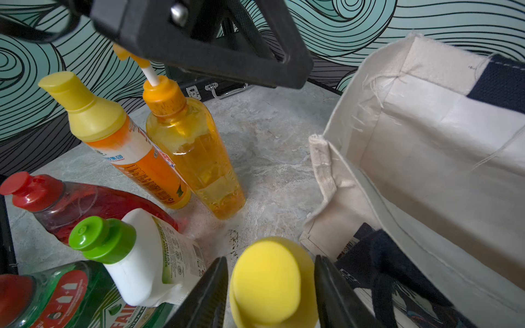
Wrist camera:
**Question:** To drag the big amber pump bottle at (181, 128) toward the centre of the photo, which way should it be pulled, right or left?
**Answer:** right

**Question:** Seen from the camera, does reaching the yellow-capped bottle at (101, 124) from its left put the hand between the big amber pump bottle at (181, 128) and the yellow-capped bottle at (101, 124)?
**Answer:** no

